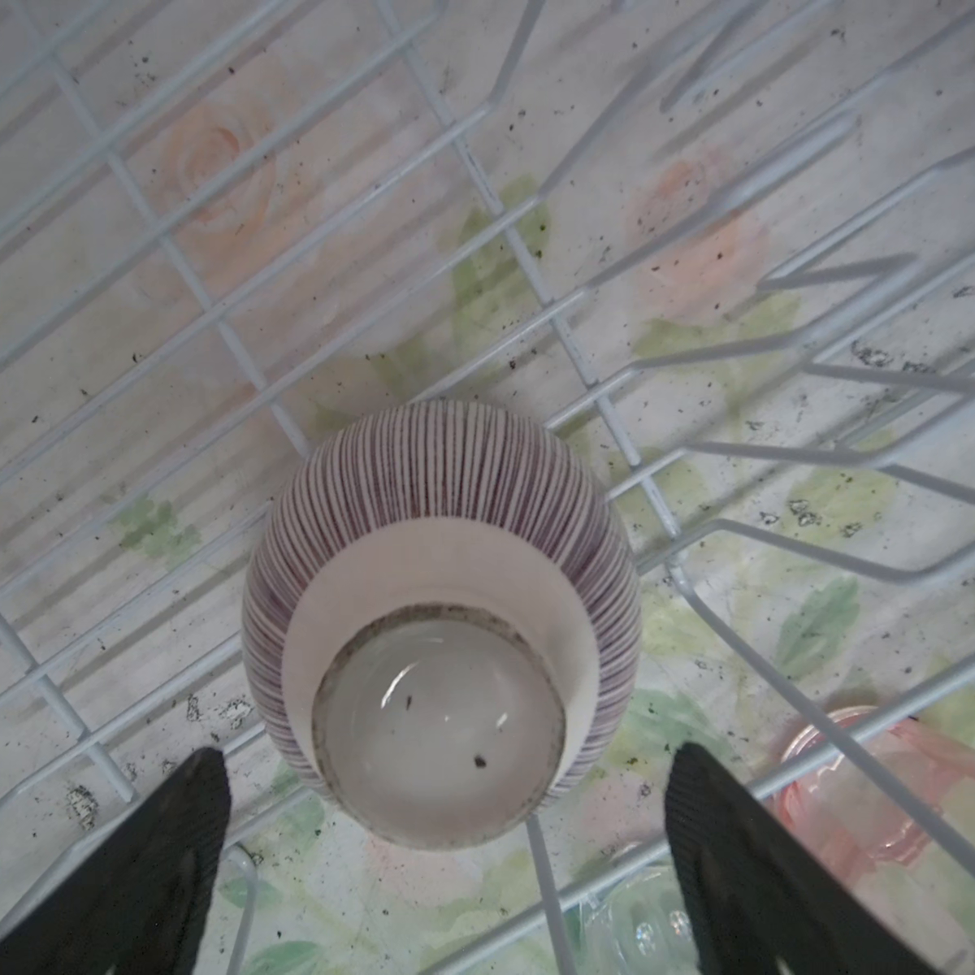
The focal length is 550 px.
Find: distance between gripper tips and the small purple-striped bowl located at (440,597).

30 millimeters.

